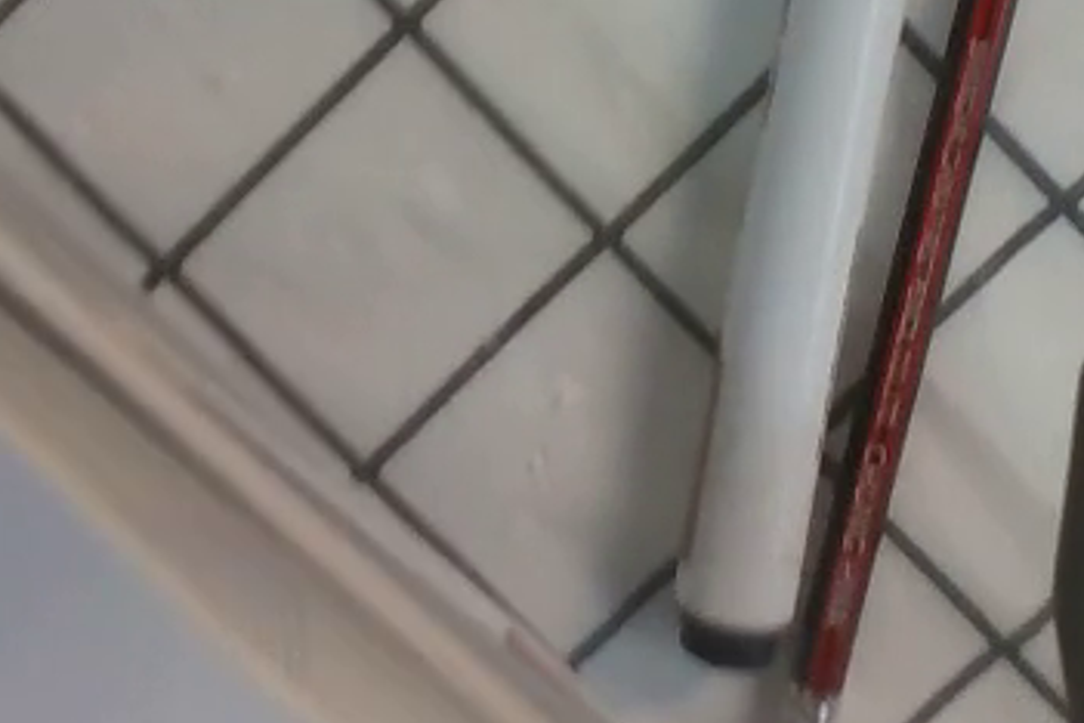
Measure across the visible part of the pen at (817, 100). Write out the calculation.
Actual size ≈ 1.4 cm
Edge pixels: (772, 92), (881, 113)
Size in pixels = √((881 - 772)² + (113 - 92)²) = 111 px
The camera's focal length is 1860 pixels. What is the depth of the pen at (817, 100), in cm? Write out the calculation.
Distance from the camera = focal length · actual size / size in pixels = 1860 · 1.4 / 111 = 23.5 cm
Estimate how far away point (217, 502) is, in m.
0.23
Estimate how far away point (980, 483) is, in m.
0.26
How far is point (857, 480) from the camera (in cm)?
25.3
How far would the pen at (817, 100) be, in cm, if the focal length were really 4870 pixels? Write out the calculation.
Distance from the camera = focal length · actual size / size in pixels = 4870 · 1.4 / 111 = 61.4 cm
